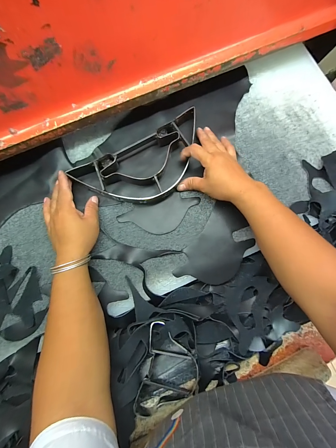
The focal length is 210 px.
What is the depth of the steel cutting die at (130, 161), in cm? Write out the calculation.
Endpoints: (67, 175), (195, 109)
Physical size ≈ 27.1 cm
Size in the image = √((195 - 67)² + (175 - 109)²) = 144 px
Distance from the camera = focal length × physical size / size in the image = 210 × 27.1 / 144 = 39.5 cm
